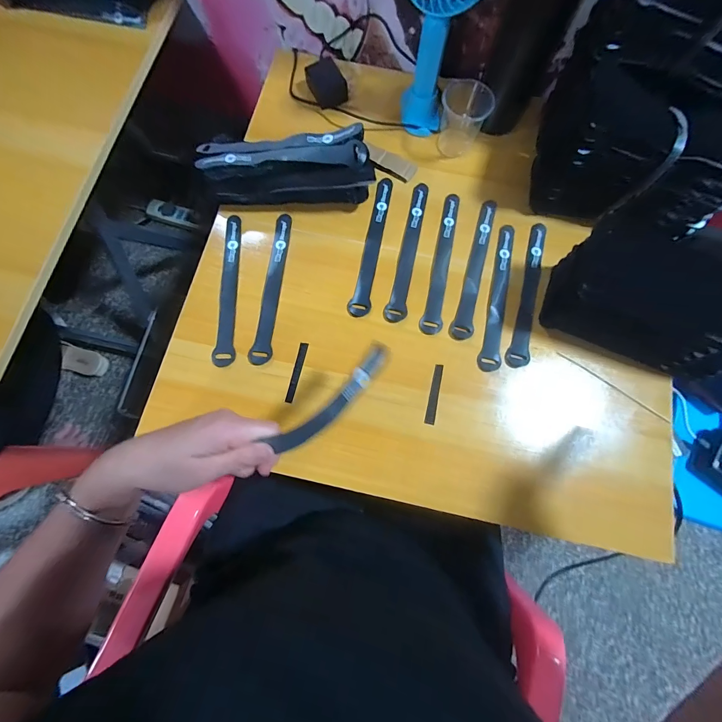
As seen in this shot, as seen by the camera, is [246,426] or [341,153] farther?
[341,153]

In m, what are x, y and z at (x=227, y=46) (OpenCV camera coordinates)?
(-0.249, -0.586, 0.619)

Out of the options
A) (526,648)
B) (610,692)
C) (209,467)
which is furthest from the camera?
(610,692)

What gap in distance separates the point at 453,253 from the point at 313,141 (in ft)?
0.73

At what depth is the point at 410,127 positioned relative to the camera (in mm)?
502

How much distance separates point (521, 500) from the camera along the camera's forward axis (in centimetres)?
37.5

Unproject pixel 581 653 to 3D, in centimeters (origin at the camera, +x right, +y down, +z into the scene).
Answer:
(55.9, 74.1, 84.1)

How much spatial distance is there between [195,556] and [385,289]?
41.9 centimetres

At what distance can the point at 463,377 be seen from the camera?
393 millimetres

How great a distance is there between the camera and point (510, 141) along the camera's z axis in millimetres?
509

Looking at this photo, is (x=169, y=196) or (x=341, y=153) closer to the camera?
(x=341, y=153)

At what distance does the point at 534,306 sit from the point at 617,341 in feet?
0.37

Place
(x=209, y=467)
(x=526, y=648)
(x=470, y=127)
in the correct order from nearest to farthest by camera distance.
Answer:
(x=209, y=467), (x=526, y=648), (x=470, y=127)

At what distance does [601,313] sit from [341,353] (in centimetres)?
32.9

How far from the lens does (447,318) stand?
16.25 inches

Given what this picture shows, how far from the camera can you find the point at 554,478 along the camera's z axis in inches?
15.01

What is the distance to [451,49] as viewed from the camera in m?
0.53

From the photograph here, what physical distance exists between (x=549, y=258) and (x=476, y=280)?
0.341 feet

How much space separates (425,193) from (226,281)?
0.977 feet

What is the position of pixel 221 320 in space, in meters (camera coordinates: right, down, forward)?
(-0.171, -0.050, 0.408)

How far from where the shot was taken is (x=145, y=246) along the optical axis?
3.447ft

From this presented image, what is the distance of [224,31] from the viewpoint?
0.60 m

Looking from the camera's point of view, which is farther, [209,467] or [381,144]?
[381,144]
